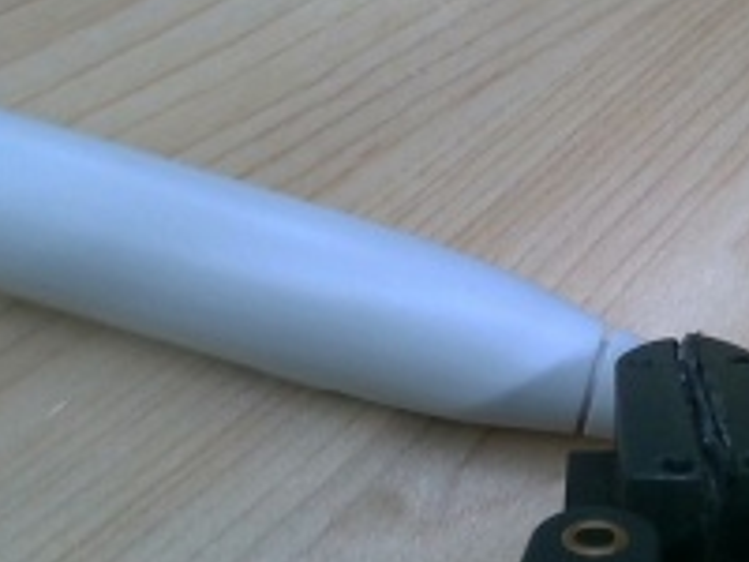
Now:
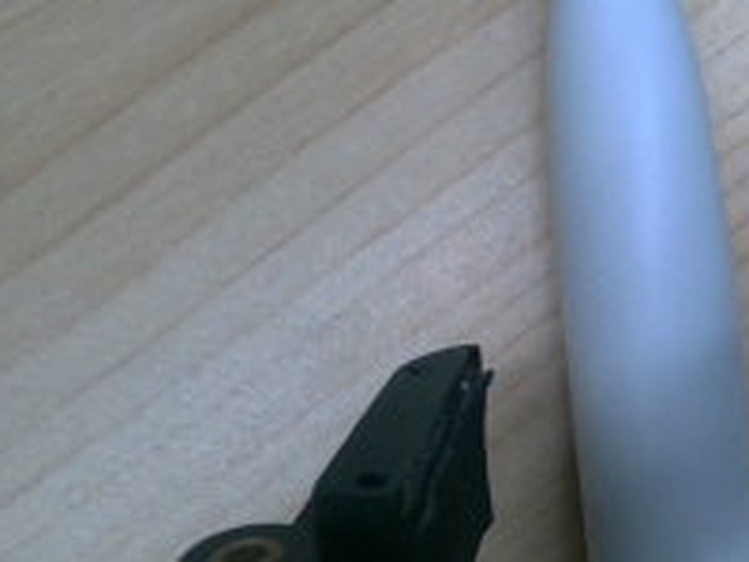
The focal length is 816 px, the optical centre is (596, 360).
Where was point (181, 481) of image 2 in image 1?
out of view
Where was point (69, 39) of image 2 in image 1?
out of view
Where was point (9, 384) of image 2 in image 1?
out of view
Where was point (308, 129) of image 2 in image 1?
out of view
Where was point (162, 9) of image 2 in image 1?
out of view
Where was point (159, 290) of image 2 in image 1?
out of view
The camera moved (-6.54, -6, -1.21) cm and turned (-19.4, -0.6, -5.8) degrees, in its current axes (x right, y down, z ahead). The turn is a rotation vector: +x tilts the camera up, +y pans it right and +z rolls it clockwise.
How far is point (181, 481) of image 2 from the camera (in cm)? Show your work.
Match in image 1: out of view, so can't triangulate
Depth ~ 12.0 cm
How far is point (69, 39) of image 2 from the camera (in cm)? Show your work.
Match in image 1: out of view, so can't triangulate
Depth ~ 12.2 cm
